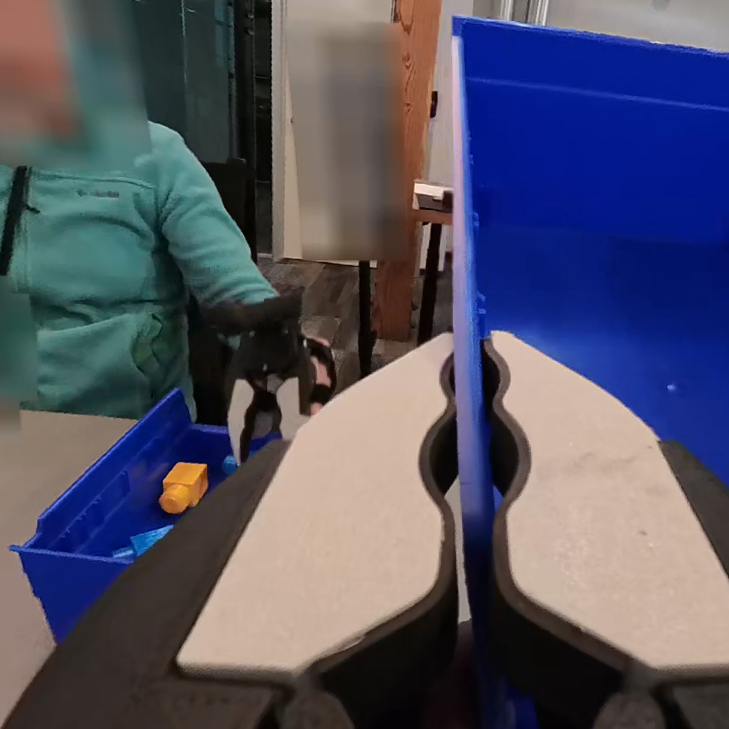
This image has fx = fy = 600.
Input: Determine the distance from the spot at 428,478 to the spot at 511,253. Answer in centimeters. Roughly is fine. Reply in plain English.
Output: The spot at 428,478 and the spot at 511,253 sit about 25 centimetres from each other.
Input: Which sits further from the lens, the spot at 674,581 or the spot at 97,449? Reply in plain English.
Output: Of the spot at 97,449 and the spot at 674,581, the one farther from the camera is the spot at 97,449.
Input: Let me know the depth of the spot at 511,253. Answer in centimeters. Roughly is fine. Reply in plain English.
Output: In camera coordinates, the spot at 511,253 has a depth of 31 centimetres.
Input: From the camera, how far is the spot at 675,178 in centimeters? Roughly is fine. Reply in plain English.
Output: The depth at the spot at 675,178 is 31 centimetres.
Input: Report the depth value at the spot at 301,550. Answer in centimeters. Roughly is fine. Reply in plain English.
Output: The spot at 301,550 appears at a camera distance of 8 centimetres.
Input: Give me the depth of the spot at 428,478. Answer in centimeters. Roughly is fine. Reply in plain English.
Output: From where the picture was taken, the spot at 428,478 is about 9 centimetres away.
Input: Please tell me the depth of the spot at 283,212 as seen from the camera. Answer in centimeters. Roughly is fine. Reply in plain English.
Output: The spot at 283,212 is at a depth of 432 centimetres.
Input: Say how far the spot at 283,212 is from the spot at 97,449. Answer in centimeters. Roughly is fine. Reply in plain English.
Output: The vector from the spot at 283,212 to the spot at 97,449 has a length of 369 centimetres.
